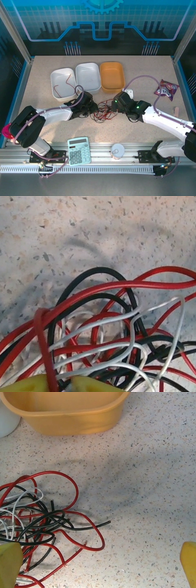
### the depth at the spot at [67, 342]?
142 mm

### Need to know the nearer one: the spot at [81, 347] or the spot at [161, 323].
the spot at [81, 347]

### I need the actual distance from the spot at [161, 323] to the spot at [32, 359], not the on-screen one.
119 mm

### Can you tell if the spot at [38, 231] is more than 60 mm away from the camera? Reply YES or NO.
YES

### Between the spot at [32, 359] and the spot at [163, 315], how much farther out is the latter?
69 mm

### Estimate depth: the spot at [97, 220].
155 mm

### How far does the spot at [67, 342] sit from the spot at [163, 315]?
87 mm

